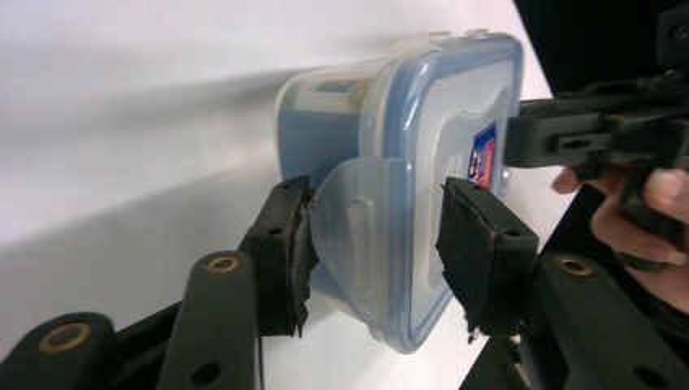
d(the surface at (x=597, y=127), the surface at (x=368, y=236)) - 13 cm
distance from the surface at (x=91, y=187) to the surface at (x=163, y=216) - 2 cm
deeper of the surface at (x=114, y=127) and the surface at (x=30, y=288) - The surface at (x=114, y=127)
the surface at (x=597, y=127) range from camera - 16 cm
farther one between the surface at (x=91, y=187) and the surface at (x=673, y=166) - The surface at (x=673, y=166)
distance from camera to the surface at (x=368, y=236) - 9 cm
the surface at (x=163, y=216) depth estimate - 12 cm
